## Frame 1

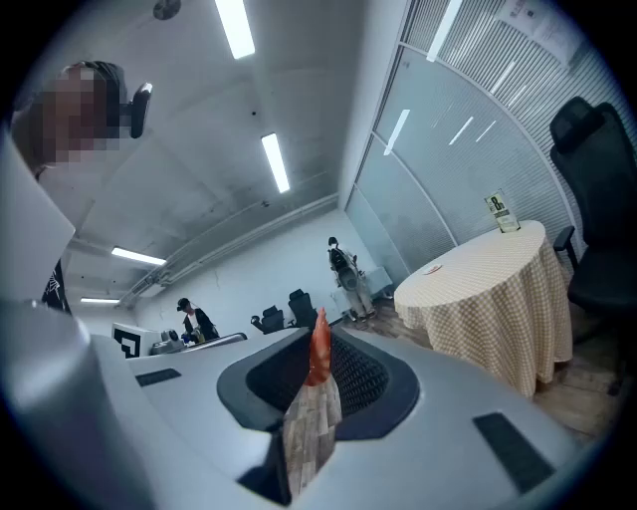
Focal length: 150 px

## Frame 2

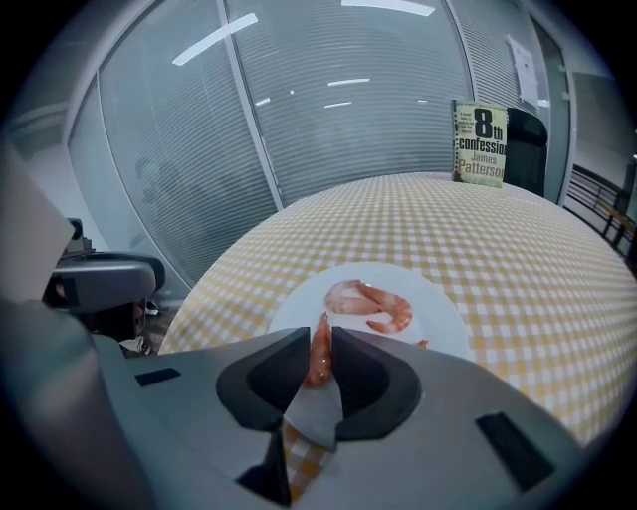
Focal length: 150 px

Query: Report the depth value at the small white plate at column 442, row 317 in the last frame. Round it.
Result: 0.1 meters.
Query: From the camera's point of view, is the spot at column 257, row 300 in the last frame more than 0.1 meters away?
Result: Yep.
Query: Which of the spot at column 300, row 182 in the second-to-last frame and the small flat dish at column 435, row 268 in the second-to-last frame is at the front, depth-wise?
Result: The small flat dish at column 435, row 268 in the second-to-last frame.
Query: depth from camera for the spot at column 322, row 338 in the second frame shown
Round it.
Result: 0.1 meters.
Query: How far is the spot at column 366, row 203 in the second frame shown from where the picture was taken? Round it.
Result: 0.3 meters.
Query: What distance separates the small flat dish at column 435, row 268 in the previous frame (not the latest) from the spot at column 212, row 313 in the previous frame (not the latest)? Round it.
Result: 4.6 meters.
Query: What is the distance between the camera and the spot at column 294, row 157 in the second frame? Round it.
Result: 0.6 meters.
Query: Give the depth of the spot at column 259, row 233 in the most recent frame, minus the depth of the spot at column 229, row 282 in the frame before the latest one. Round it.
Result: -3.2 meters.
